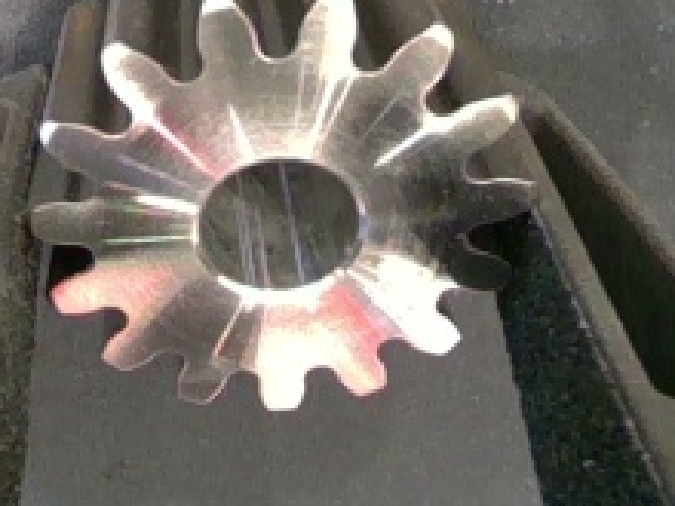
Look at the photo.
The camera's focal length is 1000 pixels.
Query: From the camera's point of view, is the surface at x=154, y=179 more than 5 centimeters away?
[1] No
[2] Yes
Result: 2
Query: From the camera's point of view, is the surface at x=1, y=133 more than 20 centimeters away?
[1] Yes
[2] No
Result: 2
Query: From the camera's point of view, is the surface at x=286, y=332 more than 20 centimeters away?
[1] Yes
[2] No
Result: 2
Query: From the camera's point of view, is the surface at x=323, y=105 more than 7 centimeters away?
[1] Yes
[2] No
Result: 1
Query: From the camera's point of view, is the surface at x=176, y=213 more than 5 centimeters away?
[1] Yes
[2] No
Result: 1
